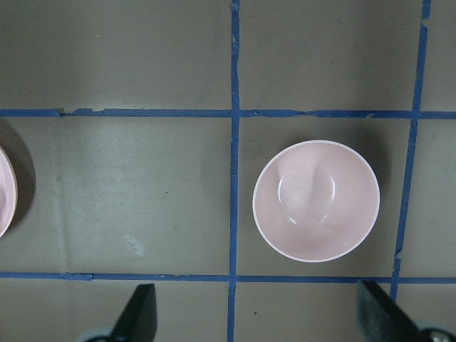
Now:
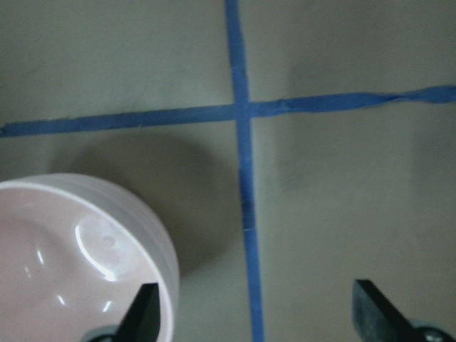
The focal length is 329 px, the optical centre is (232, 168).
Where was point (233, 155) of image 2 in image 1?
[229, 135]
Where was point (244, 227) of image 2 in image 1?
[231, 174]
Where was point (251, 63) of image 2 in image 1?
[242, 91]
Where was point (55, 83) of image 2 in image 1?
[141, 90]
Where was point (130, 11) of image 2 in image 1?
[188, 61]
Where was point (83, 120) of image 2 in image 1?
[152, 110]
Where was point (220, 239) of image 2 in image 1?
[217, 180]
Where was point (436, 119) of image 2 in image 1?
[322, 124]
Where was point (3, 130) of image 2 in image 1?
[103, 111]
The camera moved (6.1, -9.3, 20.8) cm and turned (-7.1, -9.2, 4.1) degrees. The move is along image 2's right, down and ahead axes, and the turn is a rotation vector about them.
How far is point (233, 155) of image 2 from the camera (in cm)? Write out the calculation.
Match in image 1: (229, 135)
Lens distortion: small
With the camera's turn undone = (229, 135) rotated by (7.1, 9.2, -4.1) degrees = (279, 91)
Parallax in y = 91 − 155 = -64 px
Pixels from centre = 91 − 168 = -77 px
Depth = (focal length × move down − pixels from centre × move ahead) / parallax = (329 × (-9.3) − (-77) × 20.8) / (-64) = (-3059.7 − (-1601.6)) / (-64) = -1458.1 / (-64) = 22.8 cm
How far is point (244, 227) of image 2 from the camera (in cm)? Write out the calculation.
Match in image 1: (231, 174)
Lens distortion: small
With the camera's turn undone = (231, 174) rotated by (7.1, 9.2, -4.1) degrees = (283, 131)
Parallax in y = 131 − 227 = -96 px
Pixels from centre = 131 − 168 = -37 px
Depth = (focal length × move down − pixels from centre × move ahead) / parallax = (329 × (-9.3) − (-37) × 20.8) / (-96) = (-3059.7 − (-769.6)) / (-96) = -2290.1 / (-96) = 23.9 cm
